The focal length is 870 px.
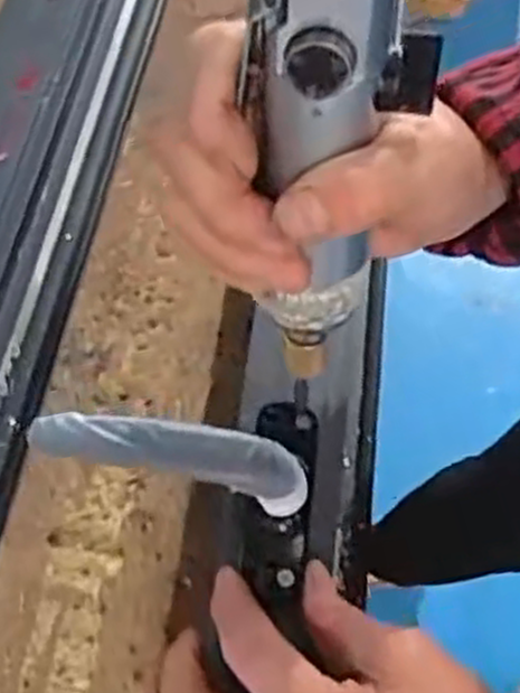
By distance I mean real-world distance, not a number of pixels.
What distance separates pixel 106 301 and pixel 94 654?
0.652 ft

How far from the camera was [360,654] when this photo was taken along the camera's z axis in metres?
0.35

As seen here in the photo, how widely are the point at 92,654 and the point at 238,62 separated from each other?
310mm

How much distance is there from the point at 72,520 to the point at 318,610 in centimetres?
15.9

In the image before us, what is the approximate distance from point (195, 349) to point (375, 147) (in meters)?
0.27

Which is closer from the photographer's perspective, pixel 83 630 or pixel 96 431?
pixel 96 431

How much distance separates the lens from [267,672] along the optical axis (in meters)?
0.33

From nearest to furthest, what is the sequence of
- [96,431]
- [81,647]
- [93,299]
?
[96,431] → [81,647] → [93,299]

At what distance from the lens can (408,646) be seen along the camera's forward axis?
1.144ft

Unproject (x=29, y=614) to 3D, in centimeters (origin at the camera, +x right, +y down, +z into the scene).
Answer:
(-11.8, 13.4, 44.3)

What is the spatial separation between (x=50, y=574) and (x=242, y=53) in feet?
1.00

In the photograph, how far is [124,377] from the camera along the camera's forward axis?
1.664 ft

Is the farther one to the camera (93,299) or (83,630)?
(93,299)

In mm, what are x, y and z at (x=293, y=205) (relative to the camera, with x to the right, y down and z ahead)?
(9, -43, 265)

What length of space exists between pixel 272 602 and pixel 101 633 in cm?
11.2

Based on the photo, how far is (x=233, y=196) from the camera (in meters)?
0.28

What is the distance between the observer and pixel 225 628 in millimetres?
352

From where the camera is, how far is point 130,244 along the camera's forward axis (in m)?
0.55

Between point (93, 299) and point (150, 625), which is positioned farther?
point (93, 299)

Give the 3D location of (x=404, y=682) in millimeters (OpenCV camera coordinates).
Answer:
(50, 119, 335)

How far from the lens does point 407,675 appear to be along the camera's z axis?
33.7 cm

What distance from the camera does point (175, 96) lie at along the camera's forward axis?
0.61 m

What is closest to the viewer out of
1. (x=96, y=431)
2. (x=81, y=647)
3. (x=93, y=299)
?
(x=96, y=431)
